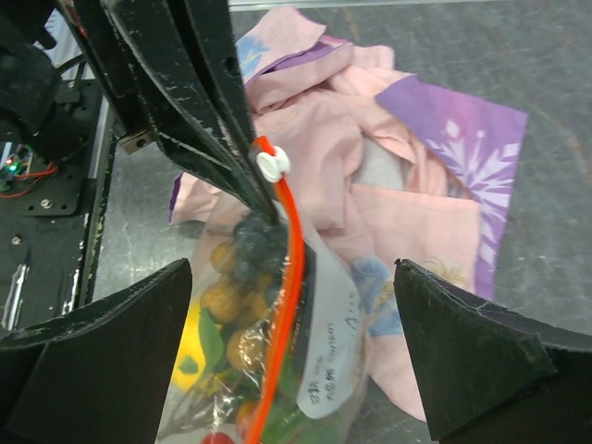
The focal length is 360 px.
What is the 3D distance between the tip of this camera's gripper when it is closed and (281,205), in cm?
4.9

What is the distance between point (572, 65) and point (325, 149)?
38.5 centimetres

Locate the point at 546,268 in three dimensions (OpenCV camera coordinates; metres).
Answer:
(0.279, 0.051, 0.399)

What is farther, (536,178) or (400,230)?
(536,178)

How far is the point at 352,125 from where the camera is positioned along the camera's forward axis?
411 millimetres

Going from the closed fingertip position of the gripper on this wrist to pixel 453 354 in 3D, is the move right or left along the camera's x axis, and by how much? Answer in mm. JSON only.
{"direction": "right", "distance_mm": 43}

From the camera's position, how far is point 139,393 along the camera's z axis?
0.326 ft

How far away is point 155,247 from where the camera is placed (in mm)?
418

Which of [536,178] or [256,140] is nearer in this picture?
[256,140]

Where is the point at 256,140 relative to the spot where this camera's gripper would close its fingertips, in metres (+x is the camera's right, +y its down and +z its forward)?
(-0.018, -0.058, 0.031)

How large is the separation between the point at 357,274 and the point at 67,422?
1.014 ft

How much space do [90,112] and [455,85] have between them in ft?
1.602

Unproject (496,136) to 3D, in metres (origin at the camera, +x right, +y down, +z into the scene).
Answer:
(0.253, -0.110, 0.453)

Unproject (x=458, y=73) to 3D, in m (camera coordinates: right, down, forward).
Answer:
(0.223, -0.205, 0.491)

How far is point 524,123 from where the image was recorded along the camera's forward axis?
0.459 metres

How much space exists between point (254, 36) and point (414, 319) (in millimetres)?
433

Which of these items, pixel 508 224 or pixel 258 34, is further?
pixel 258 34

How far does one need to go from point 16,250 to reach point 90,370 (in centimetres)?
44.1

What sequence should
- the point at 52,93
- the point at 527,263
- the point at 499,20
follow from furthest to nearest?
the point at 499,20, the point at 527,263, the point at 52,93

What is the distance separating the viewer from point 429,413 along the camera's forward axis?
0.111 m

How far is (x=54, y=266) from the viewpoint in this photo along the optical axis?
1.347 ft

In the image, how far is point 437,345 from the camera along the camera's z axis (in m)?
0.104

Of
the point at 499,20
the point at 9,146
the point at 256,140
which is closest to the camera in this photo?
the point at 256,140

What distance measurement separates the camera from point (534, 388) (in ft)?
0.204

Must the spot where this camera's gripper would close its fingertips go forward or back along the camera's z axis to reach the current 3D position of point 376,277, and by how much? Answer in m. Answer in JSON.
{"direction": "forward", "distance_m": 0.202}

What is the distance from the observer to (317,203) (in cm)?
39.2

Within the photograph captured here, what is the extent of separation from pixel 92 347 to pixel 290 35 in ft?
1.531
